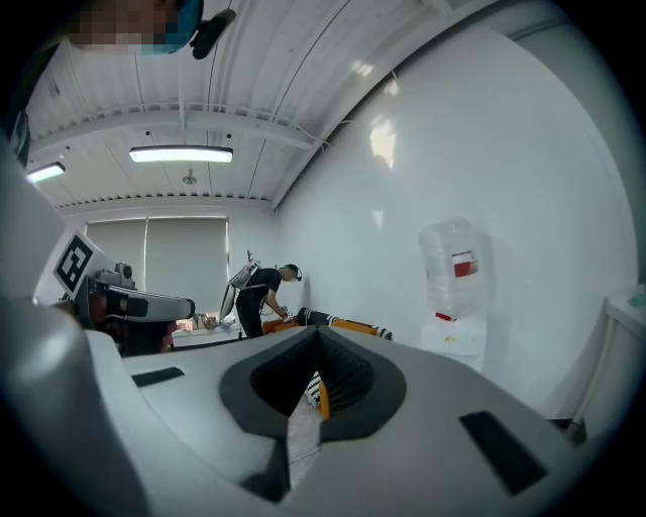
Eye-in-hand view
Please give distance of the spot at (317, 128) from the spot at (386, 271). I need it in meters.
1.766
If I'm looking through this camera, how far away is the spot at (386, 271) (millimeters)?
1130
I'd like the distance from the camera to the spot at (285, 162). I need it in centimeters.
207.9
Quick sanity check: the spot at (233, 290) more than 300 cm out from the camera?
Nope.
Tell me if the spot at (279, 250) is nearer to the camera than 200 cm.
Nope.
